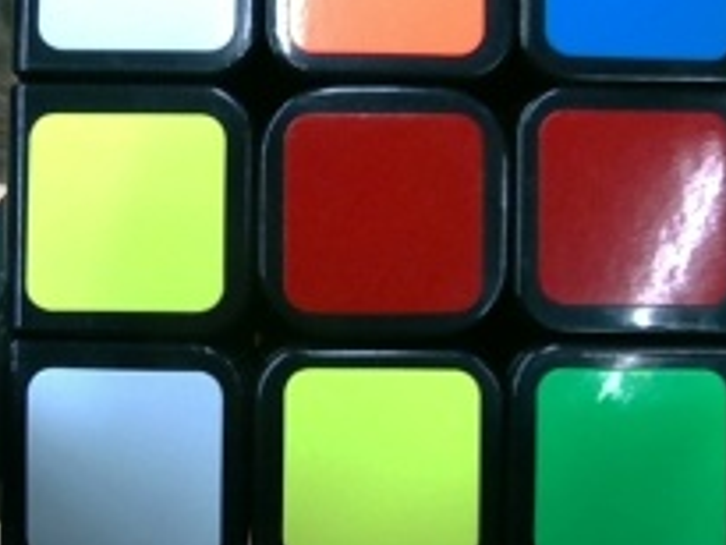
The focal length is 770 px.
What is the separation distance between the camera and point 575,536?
68 mm

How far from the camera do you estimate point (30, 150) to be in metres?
0.064

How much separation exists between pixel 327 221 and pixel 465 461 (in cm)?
2.3

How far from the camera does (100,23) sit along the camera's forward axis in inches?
2.53

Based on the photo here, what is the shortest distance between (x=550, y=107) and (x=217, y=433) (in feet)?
0.132

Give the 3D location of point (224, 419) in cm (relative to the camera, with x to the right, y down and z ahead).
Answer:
(-1.2, 1.3, 6.5)

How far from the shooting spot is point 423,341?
2.66 inches

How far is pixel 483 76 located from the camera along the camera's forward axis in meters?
0.068

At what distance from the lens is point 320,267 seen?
67 millimetres

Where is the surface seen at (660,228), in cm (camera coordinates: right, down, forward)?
(2.6, -0.4, 7.0)

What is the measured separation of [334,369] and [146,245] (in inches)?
0.77

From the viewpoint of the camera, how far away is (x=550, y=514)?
6.8 centimetres

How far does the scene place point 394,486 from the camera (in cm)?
6.6

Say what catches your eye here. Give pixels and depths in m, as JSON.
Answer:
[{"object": "unlabelled puzzle cube", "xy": [380, 210], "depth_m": 0.067}]
